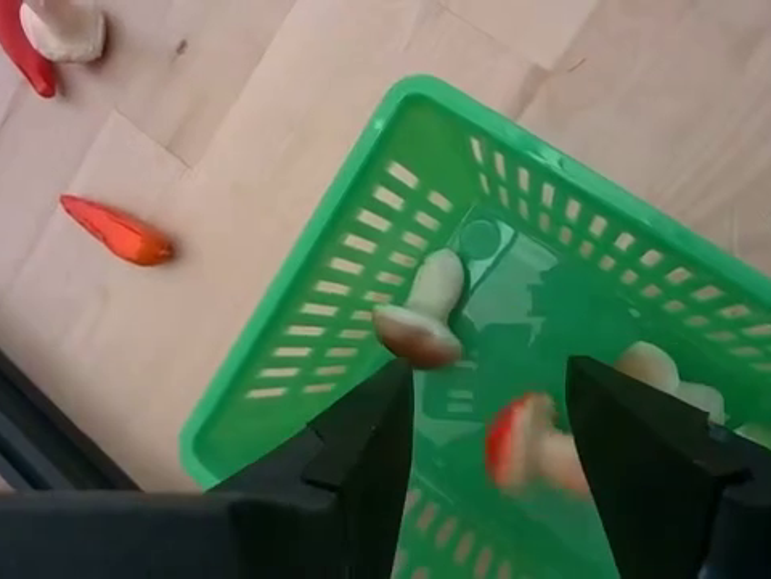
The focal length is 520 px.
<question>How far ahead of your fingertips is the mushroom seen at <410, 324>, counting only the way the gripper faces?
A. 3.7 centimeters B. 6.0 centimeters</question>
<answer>A. 3.7 centimeters</answer>
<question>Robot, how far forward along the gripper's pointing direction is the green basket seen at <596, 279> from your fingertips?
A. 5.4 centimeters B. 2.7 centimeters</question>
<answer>A. 5.4 centimeters</answer>
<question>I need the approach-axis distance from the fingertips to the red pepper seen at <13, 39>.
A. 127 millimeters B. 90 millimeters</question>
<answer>A. 127 millimeters</answer>
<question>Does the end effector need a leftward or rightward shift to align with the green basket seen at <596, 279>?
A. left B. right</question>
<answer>B. right</answer>
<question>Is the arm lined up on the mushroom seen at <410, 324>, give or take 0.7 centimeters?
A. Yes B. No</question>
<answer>B. No</answer>
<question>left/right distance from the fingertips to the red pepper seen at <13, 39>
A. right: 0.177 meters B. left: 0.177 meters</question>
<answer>B. left: 0.177 meters</answer>
